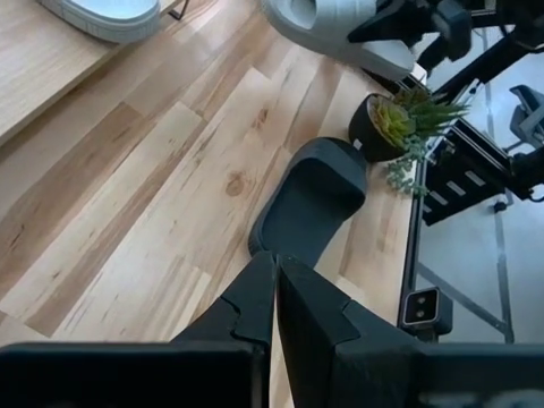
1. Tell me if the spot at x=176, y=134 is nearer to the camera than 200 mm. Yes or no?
no
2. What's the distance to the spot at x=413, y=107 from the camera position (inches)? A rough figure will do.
I'd estimate 21 in.
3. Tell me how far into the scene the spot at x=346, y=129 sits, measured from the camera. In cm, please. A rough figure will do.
Close to 58 cm.
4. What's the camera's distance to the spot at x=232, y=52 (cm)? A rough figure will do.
52 cm or so.
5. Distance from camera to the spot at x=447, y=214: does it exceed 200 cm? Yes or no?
no
